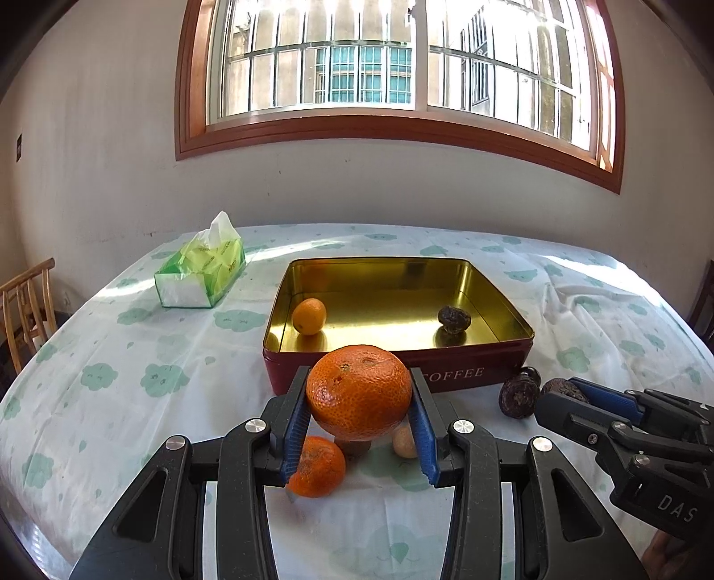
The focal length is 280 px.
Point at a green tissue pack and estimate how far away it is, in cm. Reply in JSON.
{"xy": [201, 272], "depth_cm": 30.5}
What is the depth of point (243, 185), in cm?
71.0
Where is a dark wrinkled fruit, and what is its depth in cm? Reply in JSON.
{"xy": [454, 319], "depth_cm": 27.7}
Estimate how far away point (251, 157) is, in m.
0.667
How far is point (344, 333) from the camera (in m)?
0.292
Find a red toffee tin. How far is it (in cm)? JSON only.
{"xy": [464, 370], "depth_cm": 21.2}
